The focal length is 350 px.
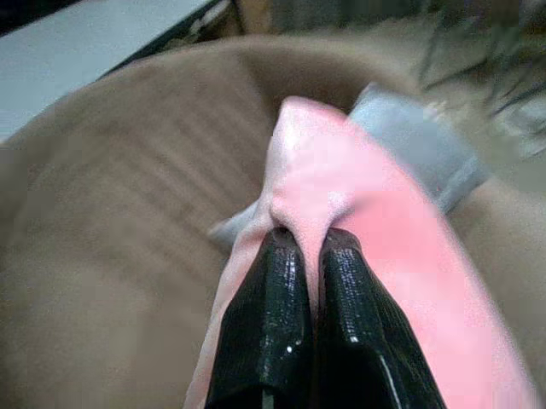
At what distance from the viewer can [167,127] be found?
490 mm

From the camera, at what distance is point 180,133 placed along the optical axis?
0.50 metres

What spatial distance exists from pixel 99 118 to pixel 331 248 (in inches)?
18.12

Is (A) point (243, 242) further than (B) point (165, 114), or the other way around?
(B) point (165, 114)

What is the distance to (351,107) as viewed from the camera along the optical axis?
2.039ft

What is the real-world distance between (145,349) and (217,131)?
1.068 feet

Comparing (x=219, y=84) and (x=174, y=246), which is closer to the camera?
(x=174, y=246)

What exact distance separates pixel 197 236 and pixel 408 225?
0.37 m

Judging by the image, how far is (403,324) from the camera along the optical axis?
66mm

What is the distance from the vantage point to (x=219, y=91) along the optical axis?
0.56m

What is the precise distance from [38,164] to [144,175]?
0.11m

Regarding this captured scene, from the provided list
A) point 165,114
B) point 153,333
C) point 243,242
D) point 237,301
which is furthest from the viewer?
point 165,114

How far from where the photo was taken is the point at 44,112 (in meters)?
0.44

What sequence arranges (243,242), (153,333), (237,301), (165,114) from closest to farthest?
(237,301) < (243,242) < (153,333) < (165,114)

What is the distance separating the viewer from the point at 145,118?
479 millimetres

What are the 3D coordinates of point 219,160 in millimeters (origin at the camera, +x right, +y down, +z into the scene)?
(-85, -67, 529)

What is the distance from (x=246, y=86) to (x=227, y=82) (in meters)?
0.03

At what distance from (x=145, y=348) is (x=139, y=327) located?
2.3 centimetres

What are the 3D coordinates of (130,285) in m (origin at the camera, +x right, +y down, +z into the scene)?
(-0.156, 0.086, 0.375)

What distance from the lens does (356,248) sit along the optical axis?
0.262ft

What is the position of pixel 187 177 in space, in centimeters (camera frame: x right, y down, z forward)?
(-12.3, -3.8, 48.5)

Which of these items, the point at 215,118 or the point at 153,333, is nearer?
the point at 153,333

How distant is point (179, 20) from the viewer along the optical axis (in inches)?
29.93
